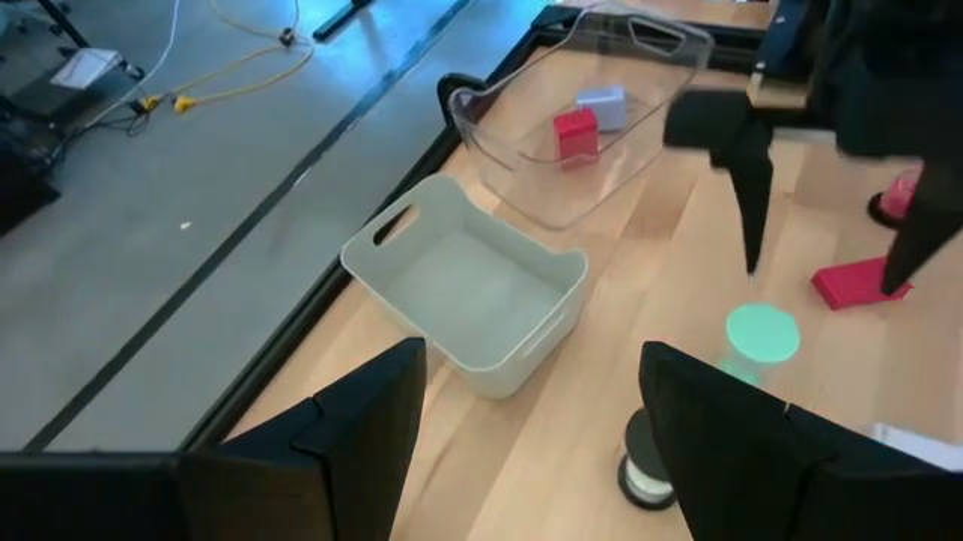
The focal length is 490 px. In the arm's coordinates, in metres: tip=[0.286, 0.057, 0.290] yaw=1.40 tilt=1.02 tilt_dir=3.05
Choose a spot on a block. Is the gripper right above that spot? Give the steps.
Block: at (847, 284)
Spot straight below the gripper: below the picture
Error right in the picture ≈ 0.266 m
Error up in the picture ≈ 0.198 m
Picture right, in the arm's axes = (cos(yaw), sin(yaw)) = (cos(1.40), sin(1.40)) = (0.170, 0.985)
Picture up, in the arm's axes = (-sin(yaw), cos(yaw)) = (-0.985, 0.170)
Move = error right * picture right + error up * picture up = 0.266 * (0.170, 0.985) + 0.198 * (-0.985, 0.170) = (-0.150, 0.296) m
Target = tip + move = (0.286, 0.057) + (-0.150, 0.296) = (0.136, 0.353) m
Distance to move = sqrt((-0.150)^2 + 0.296^2) = 0.332 m
Lined up (within 0.02 m)? 0.332 >= 0.02, so no
